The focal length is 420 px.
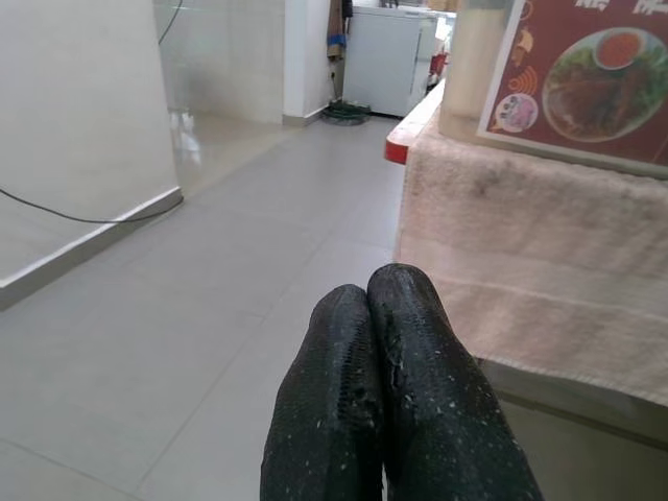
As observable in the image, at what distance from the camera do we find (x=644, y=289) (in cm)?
36.1

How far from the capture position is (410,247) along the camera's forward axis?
47.3 cm

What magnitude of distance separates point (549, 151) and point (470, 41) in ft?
0.423

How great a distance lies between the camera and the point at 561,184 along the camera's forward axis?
1.236ft

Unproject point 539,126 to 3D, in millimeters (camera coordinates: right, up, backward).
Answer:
(190, 110, -392)

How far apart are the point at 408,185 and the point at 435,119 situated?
115 millimetres

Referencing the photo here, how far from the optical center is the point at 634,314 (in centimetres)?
37.6

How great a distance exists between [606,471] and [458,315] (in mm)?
726

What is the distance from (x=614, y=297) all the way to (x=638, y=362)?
69 mm

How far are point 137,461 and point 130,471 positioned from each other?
0.021m

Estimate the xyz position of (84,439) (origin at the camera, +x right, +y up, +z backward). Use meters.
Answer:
(-0.551, -0.427, -0.940)

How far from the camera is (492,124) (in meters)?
0.411

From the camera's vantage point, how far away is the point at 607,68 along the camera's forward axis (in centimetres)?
35.1

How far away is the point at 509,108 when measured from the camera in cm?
39.6

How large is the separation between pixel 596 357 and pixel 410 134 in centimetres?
29.8

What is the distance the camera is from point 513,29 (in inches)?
14.52

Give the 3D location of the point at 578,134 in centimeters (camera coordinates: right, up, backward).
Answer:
(22.0, 10.1, -38.1)

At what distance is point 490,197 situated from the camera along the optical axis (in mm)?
412
